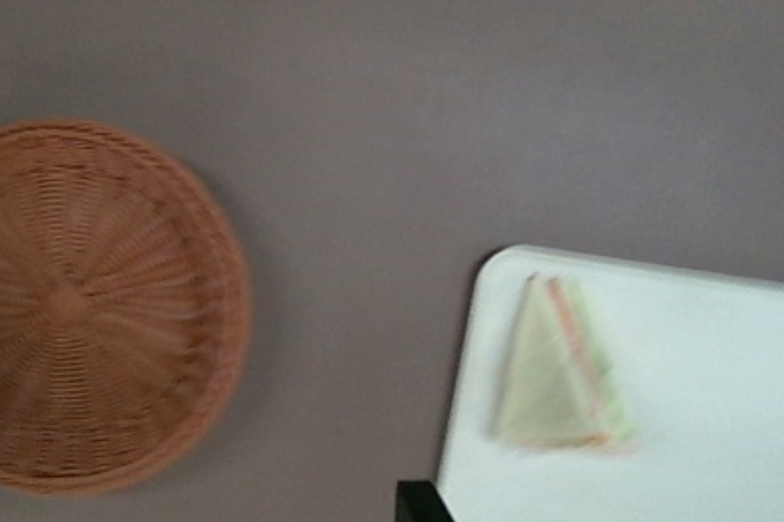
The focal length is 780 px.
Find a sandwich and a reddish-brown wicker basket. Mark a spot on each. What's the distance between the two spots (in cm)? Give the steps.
Sandwich: at (561, 371), depth: about 66.4 cm
Reddish-brown wicker basket: at (55, 305), depth: about 64.5 cm
Gap in the image plane: about 42.9 cm
Depth gap = 66.4 - 64.5 = 1.9 cm
Total distance = sqrt(gap in the image plane^2 + depth gap^2) = sqrt(42.9^2 + 1.9^2) = 42.9 cm
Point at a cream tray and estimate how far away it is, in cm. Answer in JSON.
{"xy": [760, 454], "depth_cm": 67.4}
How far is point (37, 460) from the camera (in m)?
0.63
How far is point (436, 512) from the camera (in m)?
0.14
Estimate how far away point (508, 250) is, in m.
0.66
